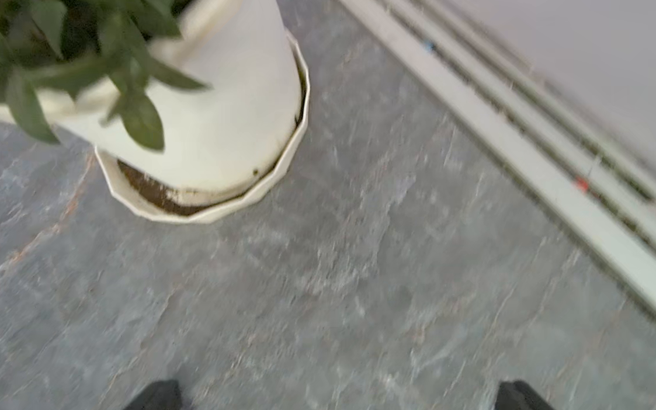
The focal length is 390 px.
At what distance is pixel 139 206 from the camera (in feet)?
0.875

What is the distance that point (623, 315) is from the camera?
0.694ft

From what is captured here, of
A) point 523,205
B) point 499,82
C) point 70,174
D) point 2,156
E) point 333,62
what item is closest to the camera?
point 523,205

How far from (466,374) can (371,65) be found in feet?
0.646

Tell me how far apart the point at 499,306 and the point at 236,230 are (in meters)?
0.169

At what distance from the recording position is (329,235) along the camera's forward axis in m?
0.254

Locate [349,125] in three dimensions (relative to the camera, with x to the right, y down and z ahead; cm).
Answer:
(1.5, -5.3, 27.2)

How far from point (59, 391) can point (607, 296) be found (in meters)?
0.334

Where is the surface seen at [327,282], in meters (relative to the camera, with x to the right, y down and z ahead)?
(0.000, 0.044, 0.246)

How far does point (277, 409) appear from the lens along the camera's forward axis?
0.757ft

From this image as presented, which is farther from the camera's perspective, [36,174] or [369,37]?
[36,174]

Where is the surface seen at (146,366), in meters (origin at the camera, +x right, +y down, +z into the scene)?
(-0.114, 0.094, 0.253)

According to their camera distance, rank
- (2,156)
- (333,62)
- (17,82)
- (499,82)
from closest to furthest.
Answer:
(17,82) → (499,82) → (333,62) → (2,156)

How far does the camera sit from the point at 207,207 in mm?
272

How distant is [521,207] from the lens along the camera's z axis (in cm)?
23.8

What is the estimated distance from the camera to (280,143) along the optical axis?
0.259 meters

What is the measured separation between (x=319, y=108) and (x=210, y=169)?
0.089 metres

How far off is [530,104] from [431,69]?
0.223 feet

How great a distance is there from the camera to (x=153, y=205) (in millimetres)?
275

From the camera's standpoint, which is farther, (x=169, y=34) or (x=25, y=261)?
(x=25, y=261)

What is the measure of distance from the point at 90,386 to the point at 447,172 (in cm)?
26.1

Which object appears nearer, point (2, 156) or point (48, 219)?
point (48, 219)

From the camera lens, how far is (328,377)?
23.1 centimetres
